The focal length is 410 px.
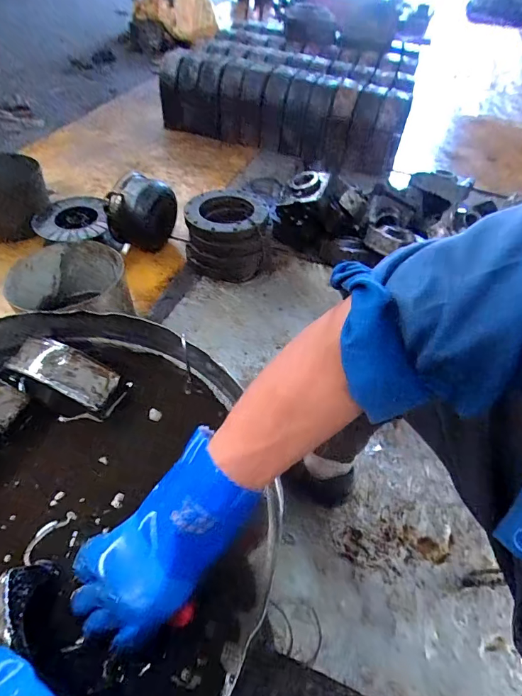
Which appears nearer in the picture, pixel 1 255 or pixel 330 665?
pixel 330 665

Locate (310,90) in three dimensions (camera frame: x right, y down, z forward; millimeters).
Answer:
(270, -1412, 2238)

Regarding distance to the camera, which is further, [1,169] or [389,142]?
[389,142]

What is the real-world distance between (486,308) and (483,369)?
0.041 meters

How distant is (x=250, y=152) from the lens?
2.111 metres

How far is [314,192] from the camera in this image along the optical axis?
150.6cm

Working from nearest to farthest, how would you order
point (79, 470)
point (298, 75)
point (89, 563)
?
1. point (89, 563)
2. point (79, 470)
3. point (298, 75)

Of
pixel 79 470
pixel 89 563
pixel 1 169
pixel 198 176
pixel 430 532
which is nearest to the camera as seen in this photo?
pixel 89 563

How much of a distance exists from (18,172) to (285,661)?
1541 millimetres

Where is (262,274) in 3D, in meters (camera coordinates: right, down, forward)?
(0.003, -0.239, 1.331)

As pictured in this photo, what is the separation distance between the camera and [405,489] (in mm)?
886

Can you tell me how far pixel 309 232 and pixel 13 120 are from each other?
66.07 inches

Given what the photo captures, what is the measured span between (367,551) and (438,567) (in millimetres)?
140

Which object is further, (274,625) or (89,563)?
(274,625)

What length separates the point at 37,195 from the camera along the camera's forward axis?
4.586ft

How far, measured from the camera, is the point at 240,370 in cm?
107.3

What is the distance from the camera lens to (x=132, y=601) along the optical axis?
36.2cm

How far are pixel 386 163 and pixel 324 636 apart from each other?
2.519m

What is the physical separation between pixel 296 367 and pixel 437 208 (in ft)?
5.457

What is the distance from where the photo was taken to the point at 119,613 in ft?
1.194

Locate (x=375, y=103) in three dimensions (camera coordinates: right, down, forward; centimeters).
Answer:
(68.8, -147.1, 245.3)

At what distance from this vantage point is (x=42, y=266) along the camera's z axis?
3.620 feet

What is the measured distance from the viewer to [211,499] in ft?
1.184
